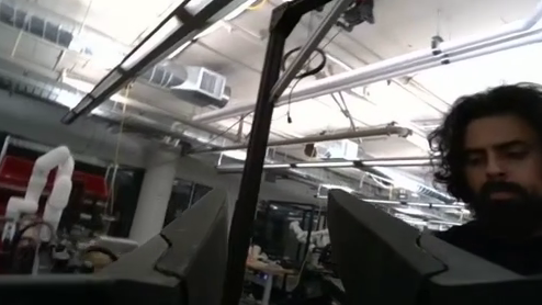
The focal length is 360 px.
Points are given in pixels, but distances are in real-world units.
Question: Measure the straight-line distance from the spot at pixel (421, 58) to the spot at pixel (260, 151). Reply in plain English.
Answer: Between the spot at pixel (421, 58) and the spot at pixel (260, 151), the distance is 225.1cm.

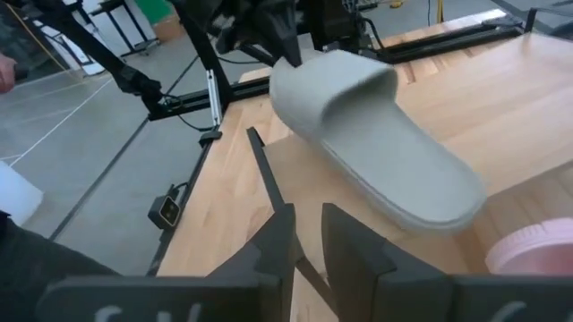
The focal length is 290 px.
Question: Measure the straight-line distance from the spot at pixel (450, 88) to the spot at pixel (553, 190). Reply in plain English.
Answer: Between the spot at pixel (450, 88) and the spot at pixel (553, 190), the distance is 19.2cm.

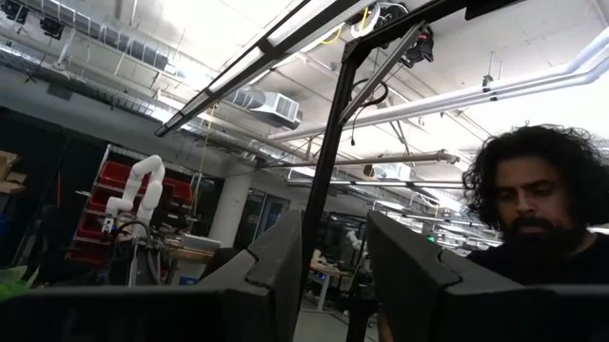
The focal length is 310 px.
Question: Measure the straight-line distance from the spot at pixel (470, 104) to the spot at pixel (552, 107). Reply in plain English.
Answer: Between the spot at pixel (470, 104) and the spot at pixel (552, 107), the distance is 73.7cm.

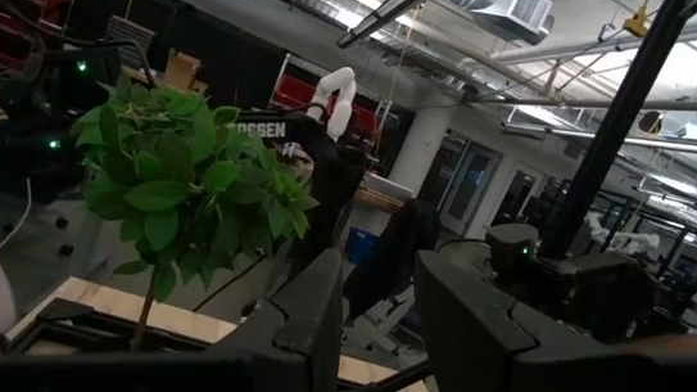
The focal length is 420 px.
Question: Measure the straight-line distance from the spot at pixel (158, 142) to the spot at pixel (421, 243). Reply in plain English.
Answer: Between the spot at pixel (158, 142) and the spot at pixel (421, 243), the distance is 203.9cm.

